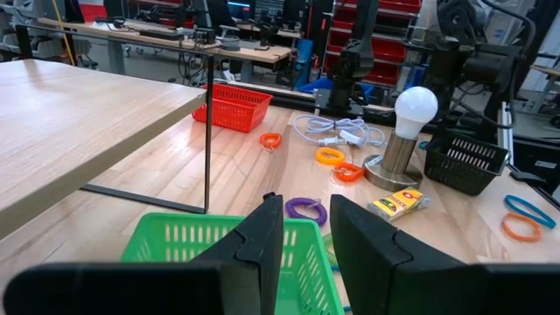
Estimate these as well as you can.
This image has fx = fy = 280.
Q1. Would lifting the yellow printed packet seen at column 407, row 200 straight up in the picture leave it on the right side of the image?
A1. Yes.

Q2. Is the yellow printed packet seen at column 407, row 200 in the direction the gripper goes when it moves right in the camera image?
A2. Yes.

